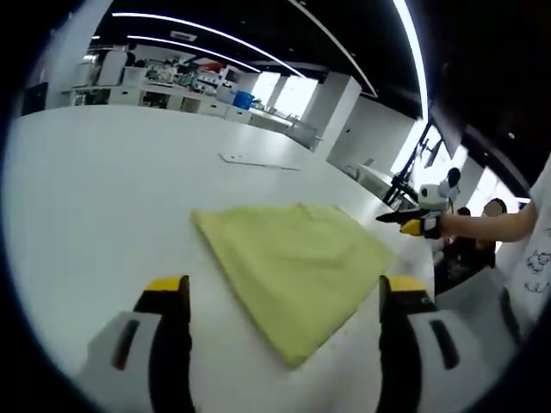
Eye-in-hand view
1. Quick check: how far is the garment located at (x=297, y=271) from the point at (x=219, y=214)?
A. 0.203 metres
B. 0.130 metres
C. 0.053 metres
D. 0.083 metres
B. 0.130 metres
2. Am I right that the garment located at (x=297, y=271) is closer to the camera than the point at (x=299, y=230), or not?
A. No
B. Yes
B. Yes
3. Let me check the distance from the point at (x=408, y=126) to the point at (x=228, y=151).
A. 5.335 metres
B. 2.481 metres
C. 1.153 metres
A. 5.335 metres
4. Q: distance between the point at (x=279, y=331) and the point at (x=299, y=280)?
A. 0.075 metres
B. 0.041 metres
A. 0.075 metres
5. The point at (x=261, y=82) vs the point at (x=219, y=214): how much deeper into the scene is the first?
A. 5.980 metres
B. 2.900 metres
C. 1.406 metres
A. 5.980 metres
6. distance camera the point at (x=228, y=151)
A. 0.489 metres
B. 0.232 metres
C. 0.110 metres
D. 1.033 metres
A. 0.489 metres
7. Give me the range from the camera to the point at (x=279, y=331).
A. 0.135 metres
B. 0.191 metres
A. 0.135 metres
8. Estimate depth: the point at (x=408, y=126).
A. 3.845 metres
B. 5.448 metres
A. 3.845 metres
